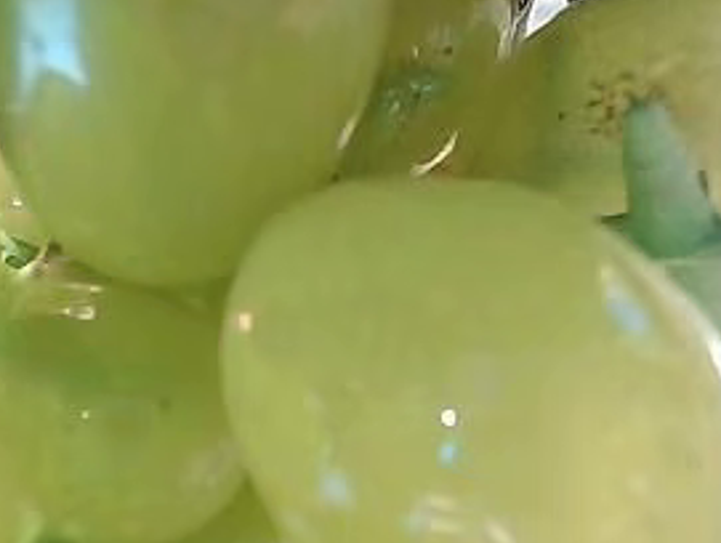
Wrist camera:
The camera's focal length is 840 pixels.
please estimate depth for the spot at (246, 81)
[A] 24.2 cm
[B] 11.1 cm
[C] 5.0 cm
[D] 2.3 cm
[C]
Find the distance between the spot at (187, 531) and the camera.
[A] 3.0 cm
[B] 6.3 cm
[B]
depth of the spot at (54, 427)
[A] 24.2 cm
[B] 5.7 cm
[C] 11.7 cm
[B]
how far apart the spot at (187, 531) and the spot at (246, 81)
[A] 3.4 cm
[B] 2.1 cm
[A]
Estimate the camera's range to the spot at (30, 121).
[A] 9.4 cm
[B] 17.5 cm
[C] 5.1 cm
[C]
